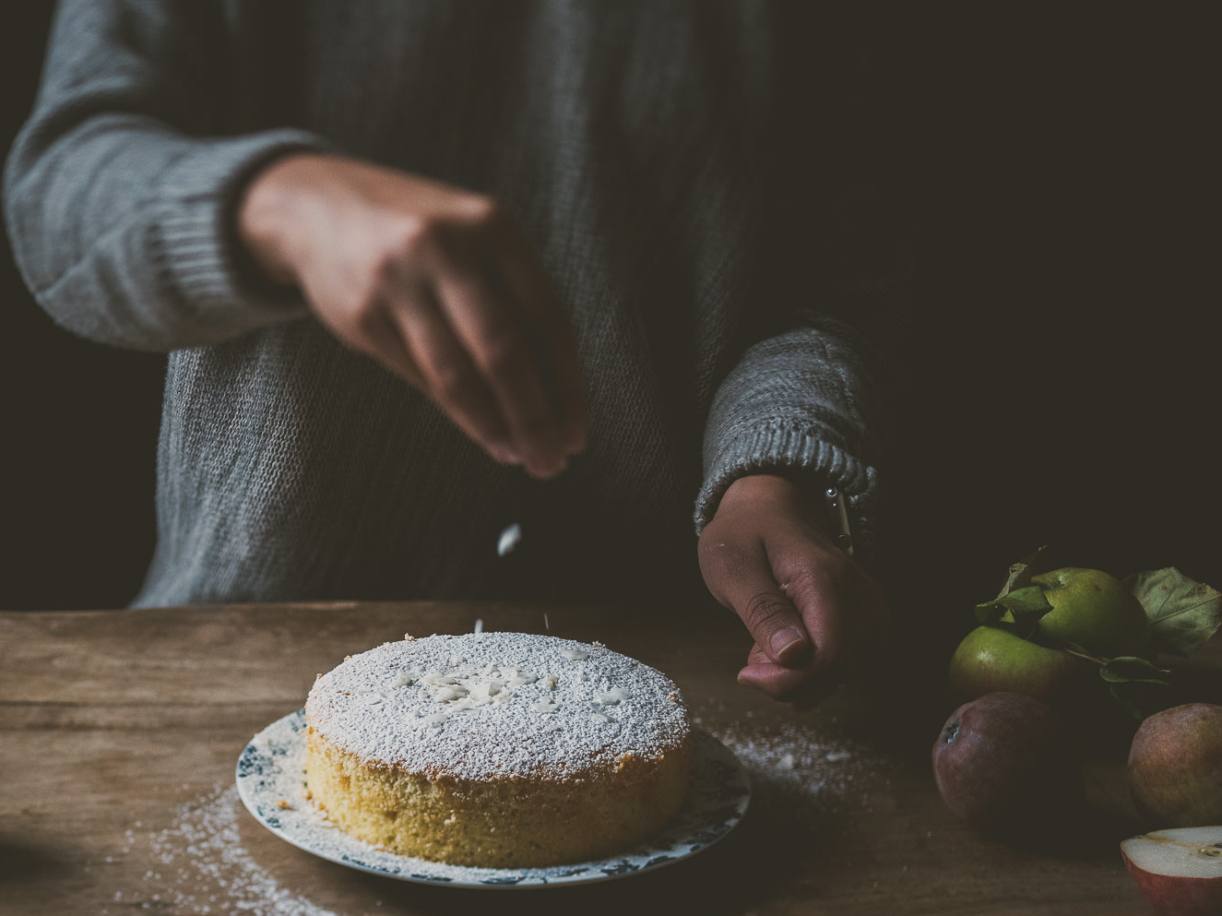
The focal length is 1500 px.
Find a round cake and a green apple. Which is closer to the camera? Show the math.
Round cake: pixel (497, 748), depth ≈ 69.5 cm
Green apple: pixel (1011, 667), depth ≈ 78.7 cm
Comparison: 69.5 < 78.7
Answer: round cake
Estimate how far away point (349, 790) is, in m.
0.70
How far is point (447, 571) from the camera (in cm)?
109.8
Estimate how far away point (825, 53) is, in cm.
101.3
